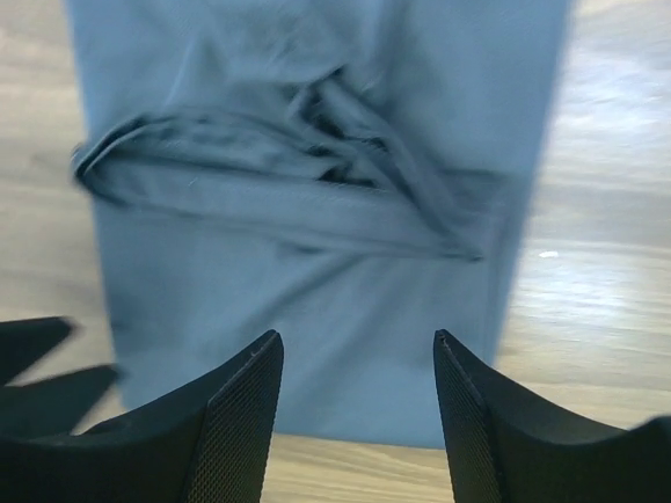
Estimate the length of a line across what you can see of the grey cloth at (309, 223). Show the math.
True span ≈ 22.1 cm
Opposite edges: (96, 223), (522, 223)
Span in pixels = 522 - 96 = 426 px
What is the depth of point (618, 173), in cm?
19.2
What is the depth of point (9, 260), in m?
0.265
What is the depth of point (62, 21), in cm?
20.8
